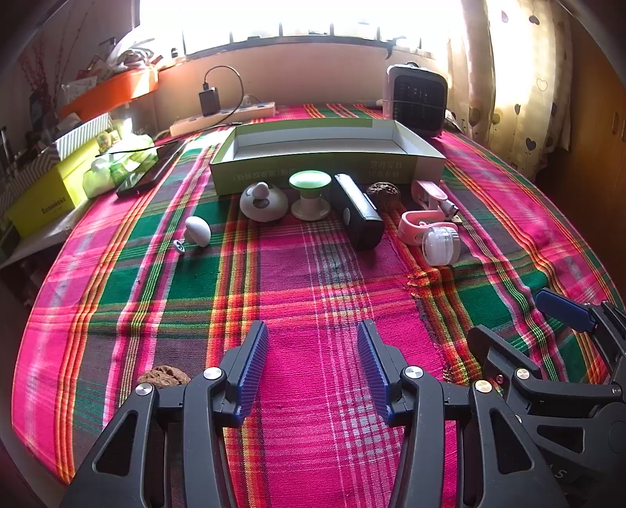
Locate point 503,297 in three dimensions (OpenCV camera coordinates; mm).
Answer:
(139, 24, 134)

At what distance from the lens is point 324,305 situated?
5.40 inches

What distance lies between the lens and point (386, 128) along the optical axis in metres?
0.312

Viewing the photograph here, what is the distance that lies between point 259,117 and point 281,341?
0.503 m

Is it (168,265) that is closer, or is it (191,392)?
(191,392)

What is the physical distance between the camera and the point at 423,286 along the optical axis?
5.63 inches

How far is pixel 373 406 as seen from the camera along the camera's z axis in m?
0.098

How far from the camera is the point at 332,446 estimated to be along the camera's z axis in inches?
3.37

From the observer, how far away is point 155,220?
20.5cm

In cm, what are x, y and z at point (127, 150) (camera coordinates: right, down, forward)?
(-31.3, -19.5, 28.4)

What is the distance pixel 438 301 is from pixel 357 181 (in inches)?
5.64

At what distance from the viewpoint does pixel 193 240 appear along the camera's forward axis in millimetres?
160

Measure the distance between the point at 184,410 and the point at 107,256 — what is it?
8.19 inches

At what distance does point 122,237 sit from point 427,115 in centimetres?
47.7

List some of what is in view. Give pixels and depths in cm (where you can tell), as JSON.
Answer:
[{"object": "green box", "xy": [324, 168]}, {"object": "brown walnut", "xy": [164, 375], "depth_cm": 8.5}, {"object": "pink clip", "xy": [427, 194], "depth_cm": 19.2}, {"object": "plaid cloth", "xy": [313, 273], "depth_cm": 15.4}, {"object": "green-topped spool", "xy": [310, 195], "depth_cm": 17.9}, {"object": "white dome", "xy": [263, 202], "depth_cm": 18.2}]

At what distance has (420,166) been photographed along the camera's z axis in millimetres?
217

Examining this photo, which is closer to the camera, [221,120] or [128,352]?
[128,352]

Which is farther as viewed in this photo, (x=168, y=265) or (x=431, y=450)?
(x=168, y=265)
